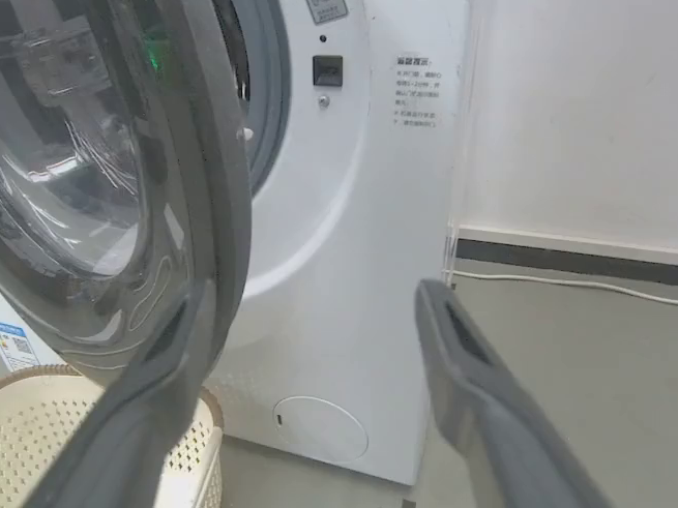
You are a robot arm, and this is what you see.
Prompt: What is the distance between the camera and the surface at (497,50) (m)?
Response: 0.818 m

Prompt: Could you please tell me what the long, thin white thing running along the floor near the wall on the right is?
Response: A white cable

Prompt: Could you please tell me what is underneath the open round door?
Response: A cream perforated basket is on the floor under the open door.

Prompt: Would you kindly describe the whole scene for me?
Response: A white front-loading washing machine stands on a grey floor with its round door open, and a cream perforated basket sits below the door. A white wall with a dark strip along its base and a white cable are on the right. Two grey gripper fingers reach in from the bottom of the view.

